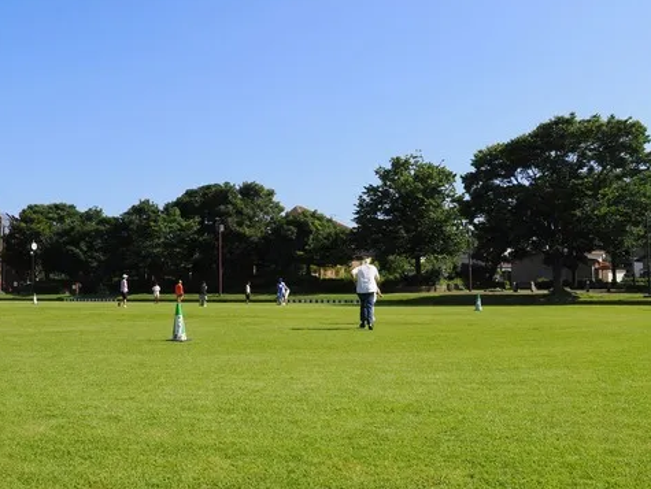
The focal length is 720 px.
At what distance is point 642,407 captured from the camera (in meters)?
7.02

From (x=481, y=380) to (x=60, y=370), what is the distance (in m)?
5.48

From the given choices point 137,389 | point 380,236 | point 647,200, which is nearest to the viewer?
point 137,389

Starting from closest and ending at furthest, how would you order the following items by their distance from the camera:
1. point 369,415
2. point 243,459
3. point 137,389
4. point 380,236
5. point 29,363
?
point 243,459
point 369,415
point 137,389
point 29,363
point 380,236

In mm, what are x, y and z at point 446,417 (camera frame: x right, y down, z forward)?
(1058, 1525, 6476)

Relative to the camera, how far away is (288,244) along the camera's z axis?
2763 inches

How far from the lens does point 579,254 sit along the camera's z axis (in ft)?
164

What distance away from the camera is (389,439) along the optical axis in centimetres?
559

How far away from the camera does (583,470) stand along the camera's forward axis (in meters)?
4.74

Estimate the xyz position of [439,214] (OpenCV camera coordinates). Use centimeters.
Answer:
(983, -262, 6346)

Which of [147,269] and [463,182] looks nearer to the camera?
[463,182]

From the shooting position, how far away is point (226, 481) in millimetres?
4413

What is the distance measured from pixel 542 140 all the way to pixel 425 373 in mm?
43572

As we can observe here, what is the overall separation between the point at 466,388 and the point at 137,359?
208 inches

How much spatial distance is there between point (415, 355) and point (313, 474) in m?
7.42

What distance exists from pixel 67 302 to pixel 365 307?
3774 cm

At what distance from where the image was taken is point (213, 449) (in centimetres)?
517

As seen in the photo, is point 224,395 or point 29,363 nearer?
point 224,395

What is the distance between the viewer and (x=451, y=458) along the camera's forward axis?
16.4ft

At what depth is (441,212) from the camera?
209ft

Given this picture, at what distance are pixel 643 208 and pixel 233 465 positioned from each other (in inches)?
1889

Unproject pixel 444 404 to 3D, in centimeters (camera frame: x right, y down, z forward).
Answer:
(115, 155, 710)

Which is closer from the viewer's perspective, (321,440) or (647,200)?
(321,440)
